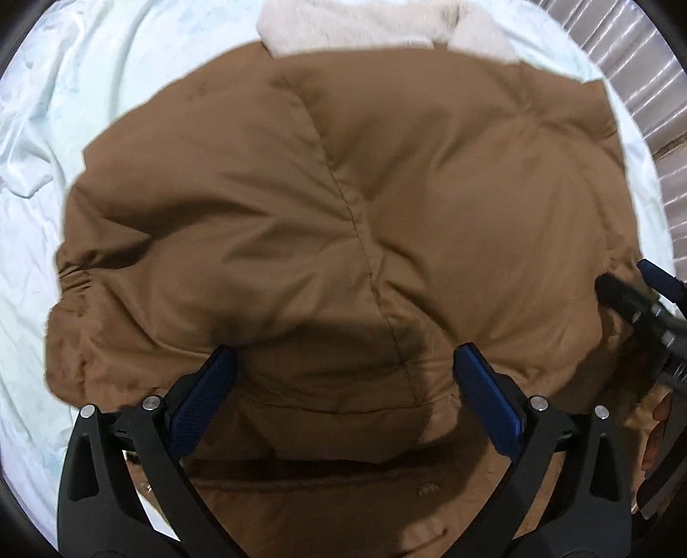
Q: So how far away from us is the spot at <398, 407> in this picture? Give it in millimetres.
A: 105 millimetres
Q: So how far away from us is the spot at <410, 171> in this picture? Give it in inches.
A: 4 inches
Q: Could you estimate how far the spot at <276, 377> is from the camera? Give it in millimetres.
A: 107 millimetres
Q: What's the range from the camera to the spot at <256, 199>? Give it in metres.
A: 0.11 metres
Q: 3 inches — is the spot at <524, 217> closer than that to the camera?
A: nope
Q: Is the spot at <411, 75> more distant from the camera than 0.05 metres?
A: yep
